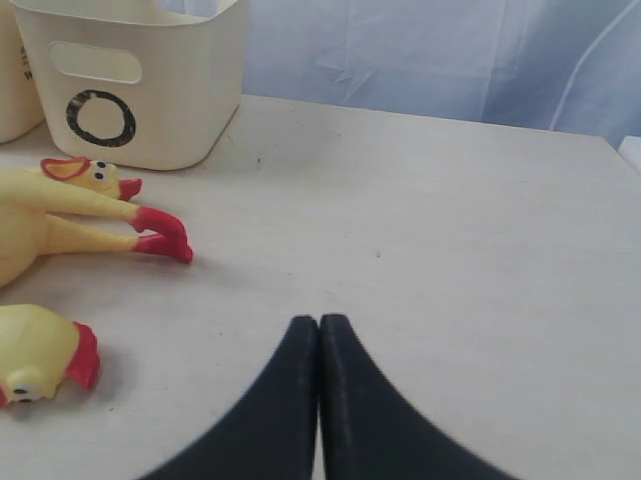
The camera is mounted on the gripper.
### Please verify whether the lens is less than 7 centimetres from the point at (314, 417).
No

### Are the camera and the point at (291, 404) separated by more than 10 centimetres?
No

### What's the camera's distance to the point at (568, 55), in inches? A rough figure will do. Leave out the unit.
29

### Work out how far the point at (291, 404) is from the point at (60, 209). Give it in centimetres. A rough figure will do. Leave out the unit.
33

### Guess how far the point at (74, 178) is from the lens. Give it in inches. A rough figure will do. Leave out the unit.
15

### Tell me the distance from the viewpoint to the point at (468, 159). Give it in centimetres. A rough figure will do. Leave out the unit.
58

